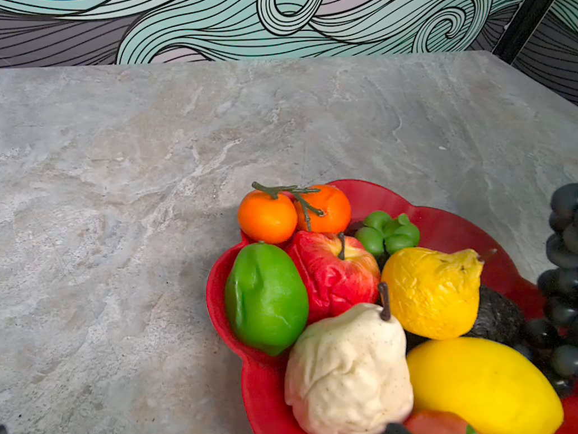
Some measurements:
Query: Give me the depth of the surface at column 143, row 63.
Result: 564 millimetres
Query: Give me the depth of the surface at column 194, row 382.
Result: 253 millimetres
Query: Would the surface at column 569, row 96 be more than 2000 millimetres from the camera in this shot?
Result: No
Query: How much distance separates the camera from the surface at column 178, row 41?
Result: 572 millimetres
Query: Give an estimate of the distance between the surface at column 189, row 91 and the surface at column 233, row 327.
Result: 374 millimetres
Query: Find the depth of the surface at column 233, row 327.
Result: 239 millimetres
